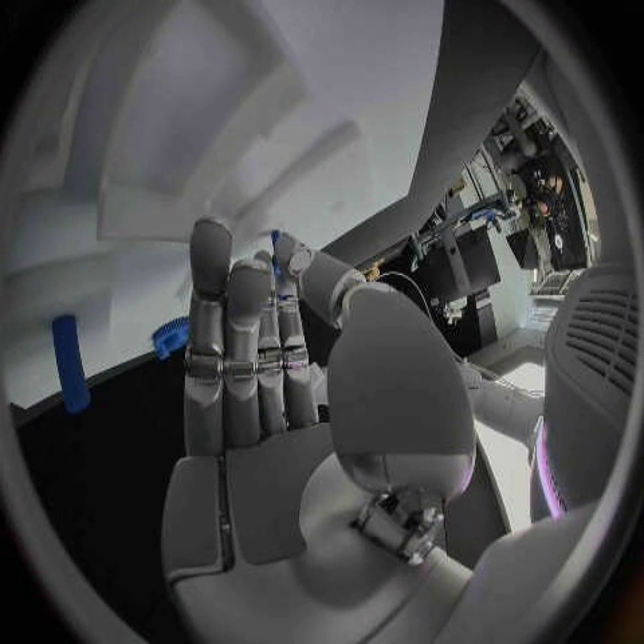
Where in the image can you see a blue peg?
(70, 364)

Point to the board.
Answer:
(269, 81)

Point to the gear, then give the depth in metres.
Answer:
(171, 337), 0.190 metres

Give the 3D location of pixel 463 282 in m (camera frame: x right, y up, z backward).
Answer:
(0.947, 0.204, -0.930)

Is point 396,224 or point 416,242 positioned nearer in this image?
point 396,224

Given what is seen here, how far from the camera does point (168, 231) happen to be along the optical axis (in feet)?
0.233

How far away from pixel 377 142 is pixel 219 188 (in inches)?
3.78

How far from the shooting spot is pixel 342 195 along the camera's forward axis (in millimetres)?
136

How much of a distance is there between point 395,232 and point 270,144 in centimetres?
44.6

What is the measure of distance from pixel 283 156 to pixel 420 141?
110mm

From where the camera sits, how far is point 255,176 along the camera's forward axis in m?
0.076

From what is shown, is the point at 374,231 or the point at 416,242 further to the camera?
the point at 416,242

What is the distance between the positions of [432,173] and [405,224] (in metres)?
0.231

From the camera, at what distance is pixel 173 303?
0.474 ft

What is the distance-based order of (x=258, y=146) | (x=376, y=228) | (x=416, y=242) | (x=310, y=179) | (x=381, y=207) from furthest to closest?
(x=416, y=242) > (x=376, y=228) > (x=381, y=207) > (x=310, y=179) > (x=258, y=146)

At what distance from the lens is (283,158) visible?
7.5cm

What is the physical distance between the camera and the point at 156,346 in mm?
181

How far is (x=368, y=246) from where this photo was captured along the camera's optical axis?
1.399ft

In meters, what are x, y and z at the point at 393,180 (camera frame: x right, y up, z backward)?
(0.076, 0.111, -0.148)

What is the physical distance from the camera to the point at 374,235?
1.157ft
